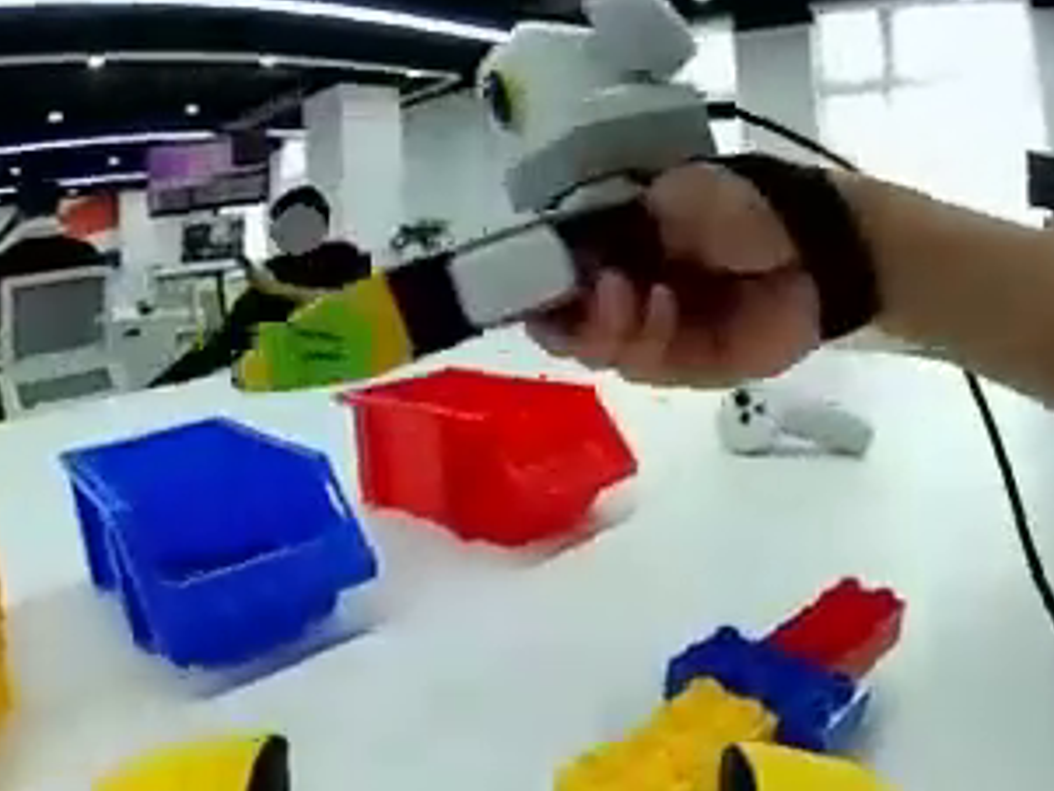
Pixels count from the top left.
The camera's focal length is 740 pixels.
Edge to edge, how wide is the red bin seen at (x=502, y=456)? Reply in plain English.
About 183 mm.
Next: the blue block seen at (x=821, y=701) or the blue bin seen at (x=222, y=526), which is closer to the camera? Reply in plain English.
The nearer one is the blue block.
